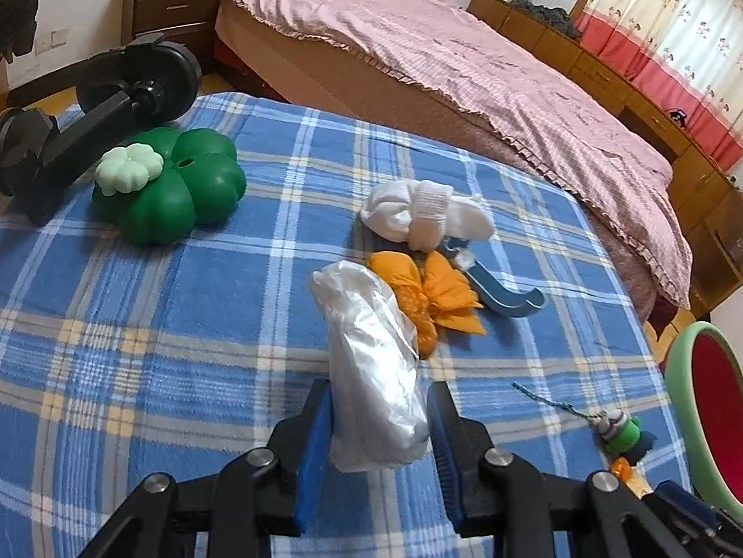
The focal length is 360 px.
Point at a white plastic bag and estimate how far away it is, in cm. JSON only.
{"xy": [381, 424], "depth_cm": 10.6}
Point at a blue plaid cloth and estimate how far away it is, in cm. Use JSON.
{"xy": [87, 364], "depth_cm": 11.6}
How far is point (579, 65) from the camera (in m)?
2.118
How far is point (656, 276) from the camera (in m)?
0.588
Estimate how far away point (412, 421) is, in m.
0.108
